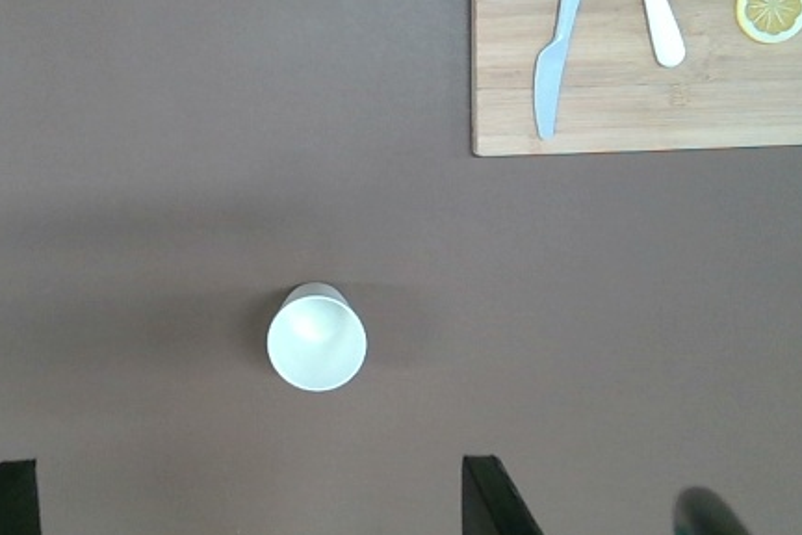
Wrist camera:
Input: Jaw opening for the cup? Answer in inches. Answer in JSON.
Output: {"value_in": 3.0}
